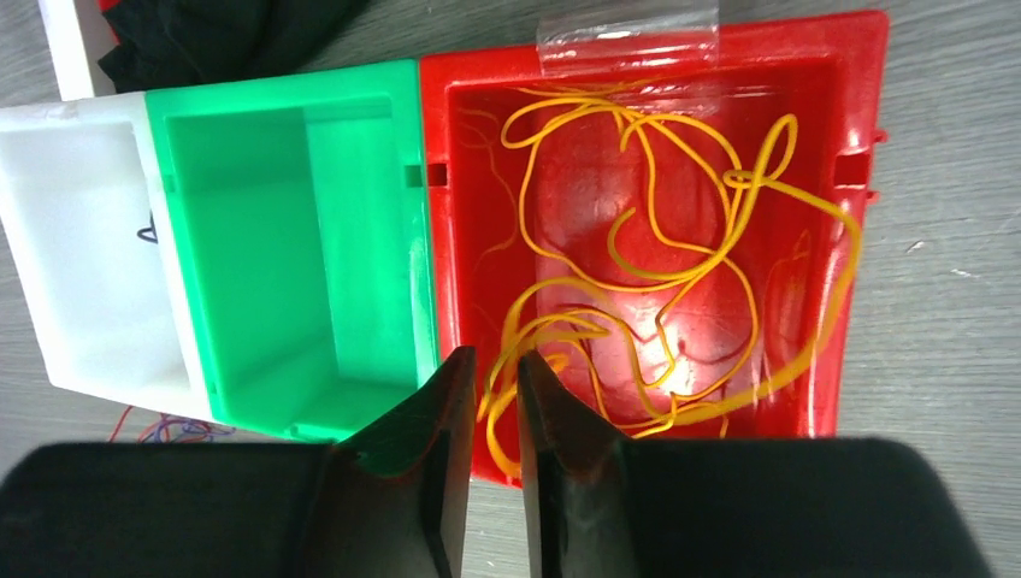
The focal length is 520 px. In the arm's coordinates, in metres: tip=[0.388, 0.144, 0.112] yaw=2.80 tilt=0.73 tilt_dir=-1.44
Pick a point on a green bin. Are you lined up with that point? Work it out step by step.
Green bin: pixel (288, 151)
Going straight down, the gripper lands at: (574, 291)
Offset right in the image: about -0.138 m
Offset up in the image: about 0.061 m
Image right, in the arm's axes = (cos(yaw), sin(yaw)) = (cos(2.80), sin(2.80)) = (-0.942, 0.335)
Image up, in the arm's axes = (-sin(yaw), cos(yaw)) = (-0.335, -0.942)
Move = offset right * image right + offset up * image up = -0.138 * (-0.942, 0.335) + 0.061 * (-0.335, -0.942) = (0.110, -0.104) m
New position = tip + move = (0.388, 0.144) + (0.110, -0.104) = (0.498, 0.040) m
Length of the move = sqrt(0.110^2 + (-0.104)^2) = 0.151 m
Lined up (within 0.02 m)? 0.151 >= 0.02, so no
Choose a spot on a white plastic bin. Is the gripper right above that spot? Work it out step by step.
White plastic bin: pixel (80, 171)
Going straight down, the gripper lands at: (574, 291)
Offset right in the image: about -0.254 m
Offset up in the image: about 0.053 m
Image right, in the arm's axes = (cos(yaw), sin(yaw)) = (cos(2.80), sin(2.80)) = (-0.942, 0.335)
Image up, in the arm's axes = (-sin(yaw), cos(yaw)) = (-0.335, -0.942)
Move = offset right * image right + offset up * image up = -0.254 * (-0.942, 0.335) + 0.053 * (-0.335, -0.942) = (0.222, -0.135) m
New position = tip + move = (0.388, 0.144) + (0.222, -0.135) = (0.610, 0.009) m
Length of the move = sqrt(0.222^2 + (-0.135)^2) = 0.260 m
Lined up (within 0.02 m)? 0.260 >= 0.02, so no
